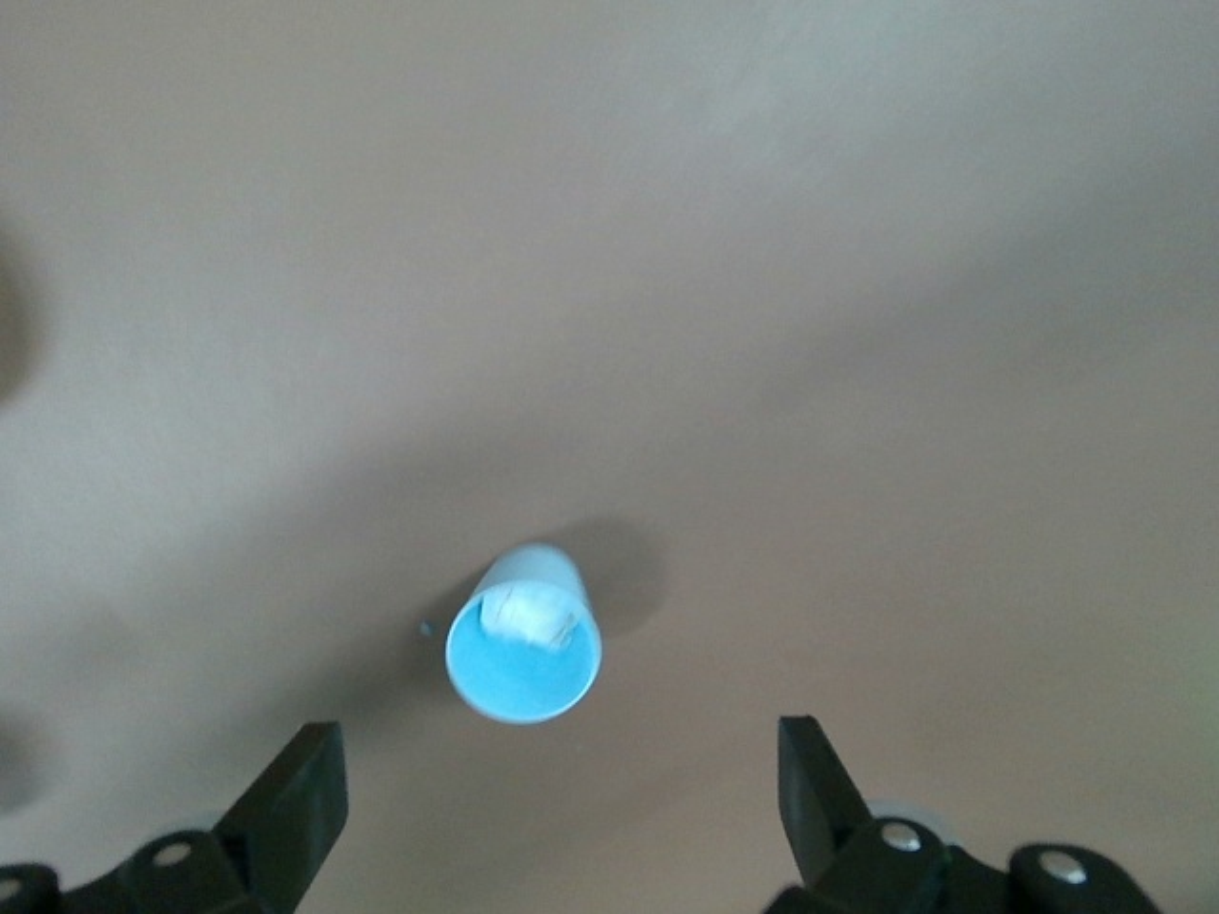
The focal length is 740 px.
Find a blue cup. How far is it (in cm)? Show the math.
Position in the image: (522, 652)
Edges: (446, 662), (591, 614)
Size in the image = sqrt((591 - 446)^2 + (662 - 614)^2) = 153 px
True size: about 7.7 cm
Depth = focal length * true size / size in the image = 740 * 7.7 / 153 = 37.2 cm
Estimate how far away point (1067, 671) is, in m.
0.471
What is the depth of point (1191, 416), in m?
0.431
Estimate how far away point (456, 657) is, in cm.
36.8
